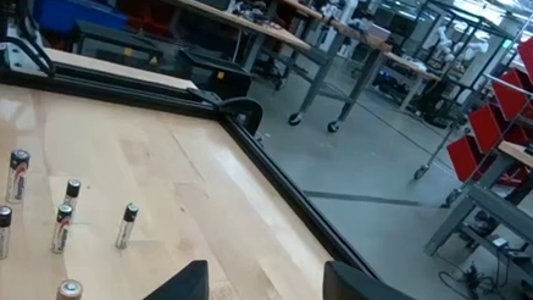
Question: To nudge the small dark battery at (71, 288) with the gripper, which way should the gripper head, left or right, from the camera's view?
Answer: Left.

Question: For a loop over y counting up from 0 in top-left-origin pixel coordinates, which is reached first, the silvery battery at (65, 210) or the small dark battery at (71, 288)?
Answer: The silvery battery.

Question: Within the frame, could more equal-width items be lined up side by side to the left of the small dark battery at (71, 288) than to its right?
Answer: No.

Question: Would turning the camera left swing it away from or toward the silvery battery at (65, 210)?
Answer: Toward.

